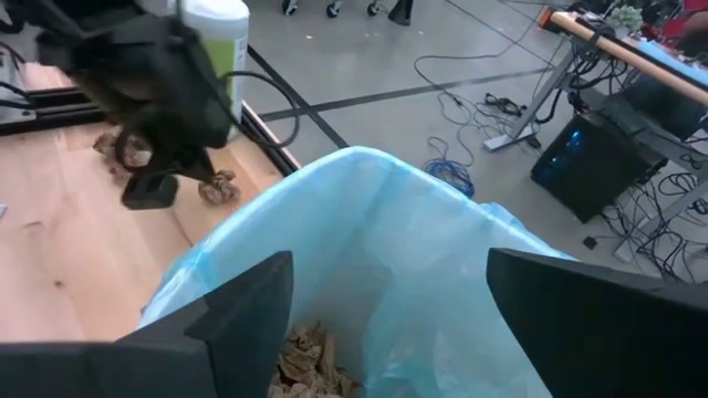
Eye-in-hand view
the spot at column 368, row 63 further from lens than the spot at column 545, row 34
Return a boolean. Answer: false
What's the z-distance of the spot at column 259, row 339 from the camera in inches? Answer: about 3.2 inches
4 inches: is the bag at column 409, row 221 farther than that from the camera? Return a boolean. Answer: true
